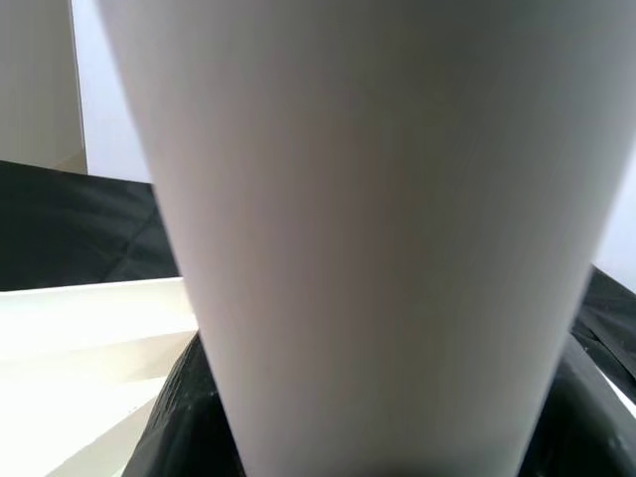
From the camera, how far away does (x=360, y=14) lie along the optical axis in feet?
0.129

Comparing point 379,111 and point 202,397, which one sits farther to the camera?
point 202,397

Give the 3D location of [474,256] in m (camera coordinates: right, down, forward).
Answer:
(0.019, 0.003, 0.049)

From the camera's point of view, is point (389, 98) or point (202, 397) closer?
point (389, 98)

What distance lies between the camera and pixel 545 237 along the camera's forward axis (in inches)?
1.97

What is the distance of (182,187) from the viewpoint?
54mm

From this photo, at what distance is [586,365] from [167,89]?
76mm

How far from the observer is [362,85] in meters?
0.042

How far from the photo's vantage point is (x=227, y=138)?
4.7 centimetres

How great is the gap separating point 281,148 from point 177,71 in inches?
0.60

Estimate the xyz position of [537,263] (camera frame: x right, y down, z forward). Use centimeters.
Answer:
(2.8, 0.4, 5.1)

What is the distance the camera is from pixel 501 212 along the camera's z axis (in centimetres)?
4.7

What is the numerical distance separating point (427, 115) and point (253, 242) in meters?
0.026

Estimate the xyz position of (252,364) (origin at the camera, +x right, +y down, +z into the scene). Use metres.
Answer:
(-0.010, 0.020, 0.060)

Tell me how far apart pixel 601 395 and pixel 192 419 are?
0.064 meters

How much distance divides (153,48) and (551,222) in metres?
0.052

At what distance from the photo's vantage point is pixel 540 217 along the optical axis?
4.9cm

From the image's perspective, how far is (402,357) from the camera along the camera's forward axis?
0.055 m

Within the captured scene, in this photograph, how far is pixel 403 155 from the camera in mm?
44
